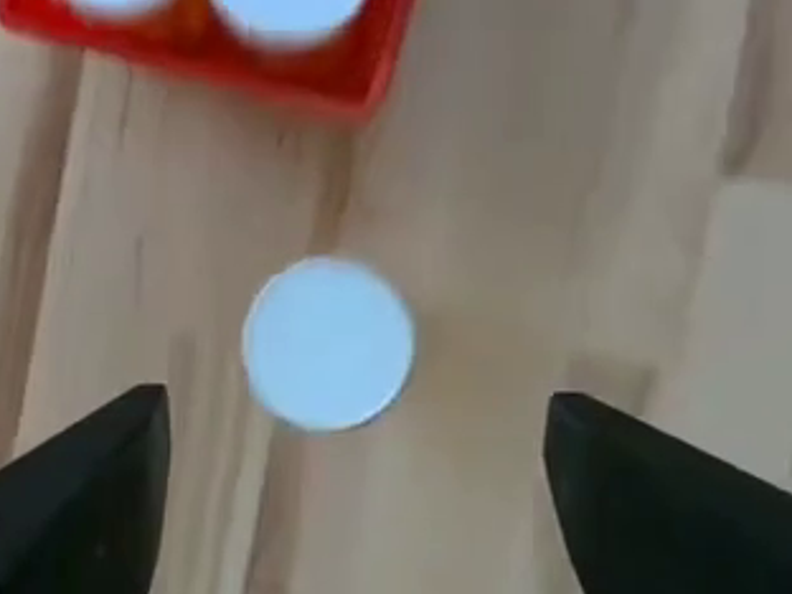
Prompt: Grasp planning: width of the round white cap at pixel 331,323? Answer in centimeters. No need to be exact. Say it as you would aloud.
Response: four centimetres

